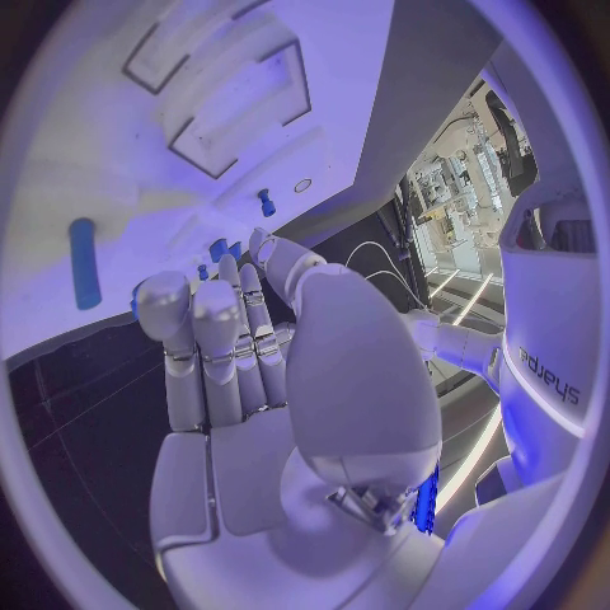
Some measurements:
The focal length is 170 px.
Estimate the distance between the camera and the spot at pixel [284, 233]. Roughly is fine. Tell me briefly. Answer: About 0.32 m.
Tell me how far it is between the spot at pixel [273, 209] and the spot at pixel [430, 215]. Roughly is fine. Tell me briefly. Answer: Somewhere around 3.36 m.
Between the spot at pixel [306, 139] and the spot at pixel [233, 219], what's closest to the camera? Tell me briefly. Answer: The spot at pixel [306, 139] sits closer.
What is the distance between the camera and the spot at pixel [430, 215]? Roughly is fine. Tell me briefly. Answer: Maybe 2.31 m.
Say the depth of the spot at pixel [428, 217]. Roughly is fine. Tell me briefly. Answer: About 2.36 m.
In this picture, how far from the camera is the spot at pixel [346, 176]? Roughly is fine. Tell me briefly. Answer: I'd say 0.22 m.
What's the distance from my viewpoint to the spot at pixel [273, 209]? Roughly is fine. Tell me briefly. Answer: Its depth is about 0.15 m.
